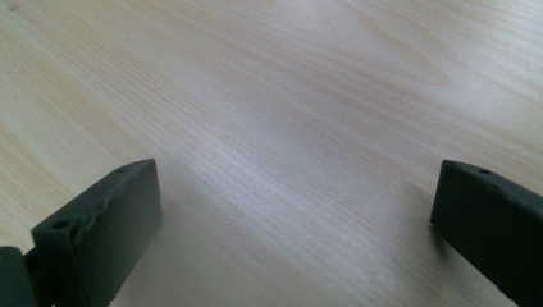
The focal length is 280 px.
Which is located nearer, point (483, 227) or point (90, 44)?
point (483, 227)

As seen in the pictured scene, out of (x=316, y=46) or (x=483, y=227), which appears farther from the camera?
(x=316, y=46)

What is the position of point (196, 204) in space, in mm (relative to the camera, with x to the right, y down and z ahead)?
(-34, 23, 127)

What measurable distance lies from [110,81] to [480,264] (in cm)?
19.0

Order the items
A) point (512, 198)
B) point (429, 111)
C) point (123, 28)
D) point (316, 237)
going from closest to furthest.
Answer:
point (512, 198) → point (316, 237) → point (429, 111) → point (123, 28)

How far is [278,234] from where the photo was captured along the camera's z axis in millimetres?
121

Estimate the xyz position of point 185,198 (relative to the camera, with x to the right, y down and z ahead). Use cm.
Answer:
(-4.0, 2.1, 12.9)

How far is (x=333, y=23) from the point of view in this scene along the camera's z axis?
18.3 centimetres

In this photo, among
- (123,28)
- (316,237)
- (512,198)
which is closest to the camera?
(512,198)

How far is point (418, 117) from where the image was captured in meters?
0.148

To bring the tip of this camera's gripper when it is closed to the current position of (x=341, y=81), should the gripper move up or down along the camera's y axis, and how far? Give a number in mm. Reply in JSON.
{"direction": "up", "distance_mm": 48}

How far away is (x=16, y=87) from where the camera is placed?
16.2 centimetres

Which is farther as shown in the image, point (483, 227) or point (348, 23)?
point (348, 23)

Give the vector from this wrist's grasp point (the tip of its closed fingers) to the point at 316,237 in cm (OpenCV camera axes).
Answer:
(1.1, 3.0, 0.7)

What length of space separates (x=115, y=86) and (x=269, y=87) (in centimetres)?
8.9

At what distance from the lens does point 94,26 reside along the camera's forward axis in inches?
7.29

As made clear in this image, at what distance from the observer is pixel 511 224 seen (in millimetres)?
68

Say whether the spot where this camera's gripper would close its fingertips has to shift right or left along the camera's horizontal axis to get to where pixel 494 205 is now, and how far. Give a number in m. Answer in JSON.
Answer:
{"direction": "right", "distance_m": 0.049}

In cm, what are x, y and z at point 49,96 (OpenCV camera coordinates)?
(-12.7, -3.3, 15.8)

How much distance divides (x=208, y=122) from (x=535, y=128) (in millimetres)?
172

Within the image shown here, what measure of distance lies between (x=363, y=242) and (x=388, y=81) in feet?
0.308

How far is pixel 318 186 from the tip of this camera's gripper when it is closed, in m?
0.024

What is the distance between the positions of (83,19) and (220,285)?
0.196 m

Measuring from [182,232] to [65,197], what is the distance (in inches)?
2.35

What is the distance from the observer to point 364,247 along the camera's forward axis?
11.8 centimetres

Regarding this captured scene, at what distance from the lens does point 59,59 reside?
0.172 m

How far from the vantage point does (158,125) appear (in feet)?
0.485
